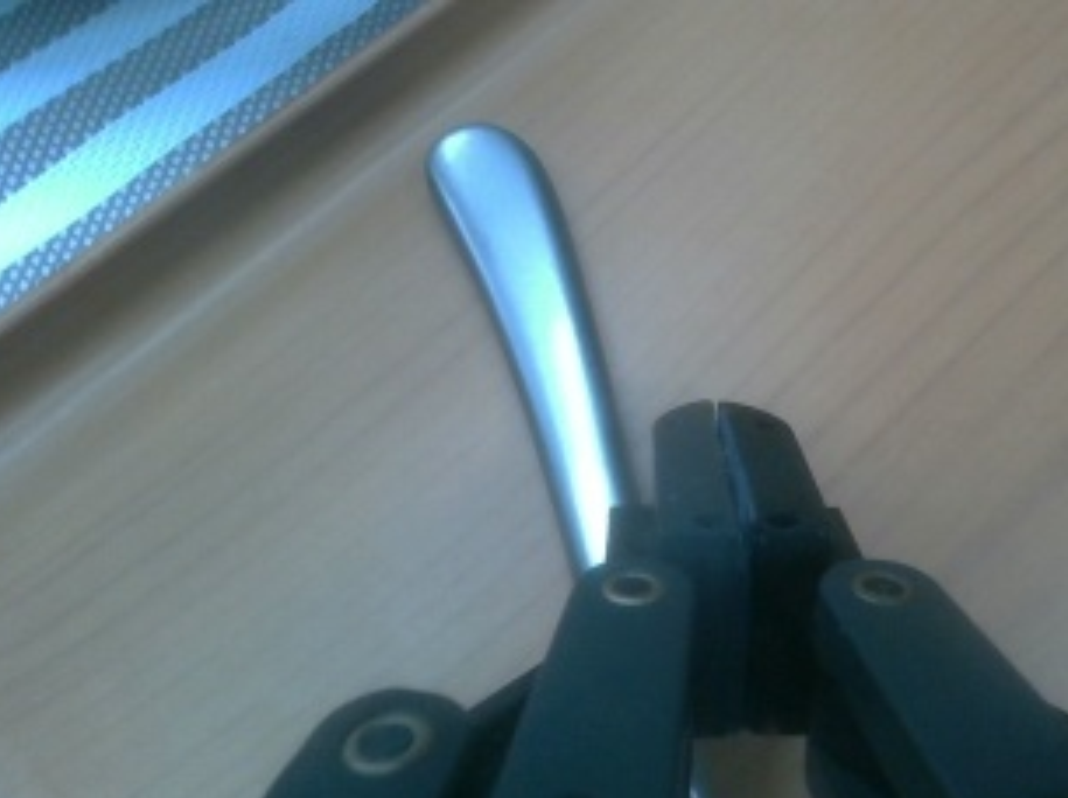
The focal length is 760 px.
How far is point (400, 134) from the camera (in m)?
0.129
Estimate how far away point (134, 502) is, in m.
0.110
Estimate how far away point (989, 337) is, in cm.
12.5
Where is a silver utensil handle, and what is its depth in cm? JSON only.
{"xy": [534, 285], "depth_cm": 12.0}
